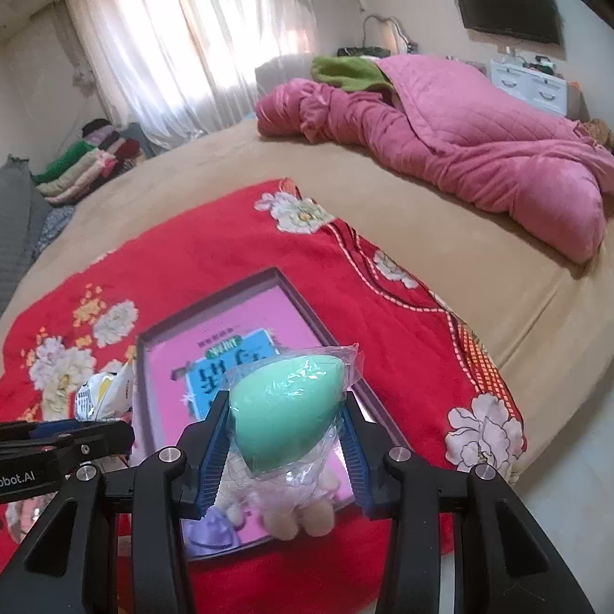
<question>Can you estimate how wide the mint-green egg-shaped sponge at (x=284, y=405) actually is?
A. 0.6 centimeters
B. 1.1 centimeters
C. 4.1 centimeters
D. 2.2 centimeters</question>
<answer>C.</answer>
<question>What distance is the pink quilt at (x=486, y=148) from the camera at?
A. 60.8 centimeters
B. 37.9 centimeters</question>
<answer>B.</answer>
